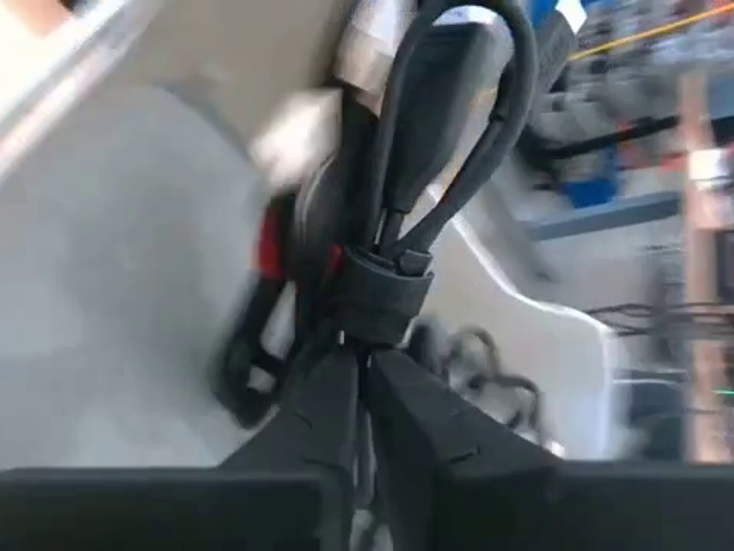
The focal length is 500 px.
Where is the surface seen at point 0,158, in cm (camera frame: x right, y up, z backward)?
(-9.1, 2.9, -11.4)

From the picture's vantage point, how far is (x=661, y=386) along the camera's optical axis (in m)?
1.510

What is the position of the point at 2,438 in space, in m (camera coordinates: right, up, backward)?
(-0.085, -0.038, -0.107)

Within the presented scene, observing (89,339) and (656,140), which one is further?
(656,140)

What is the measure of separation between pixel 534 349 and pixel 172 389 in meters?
0.134

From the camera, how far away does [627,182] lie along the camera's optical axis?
2.880 metres

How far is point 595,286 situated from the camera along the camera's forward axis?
3.024 metres

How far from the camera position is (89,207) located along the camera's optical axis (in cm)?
13.0

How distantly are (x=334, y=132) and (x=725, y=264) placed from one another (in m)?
1.654

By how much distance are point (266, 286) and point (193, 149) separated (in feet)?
0.203

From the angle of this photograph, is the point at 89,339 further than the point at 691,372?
No

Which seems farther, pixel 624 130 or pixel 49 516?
pixel 624 130

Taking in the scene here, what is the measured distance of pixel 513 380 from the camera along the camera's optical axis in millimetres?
192

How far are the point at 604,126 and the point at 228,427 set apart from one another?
2595mm

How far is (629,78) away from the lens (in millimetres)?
2202

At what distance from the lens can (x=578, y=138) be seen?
2.462 m

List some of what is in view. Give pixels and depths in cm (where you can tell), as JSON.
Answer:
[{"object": "white bin", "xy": [106, 291], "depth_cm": 13.0}, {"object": "black coiled cable", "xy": [444, 106]}]

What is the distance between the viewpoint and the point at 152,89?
5.78 inches
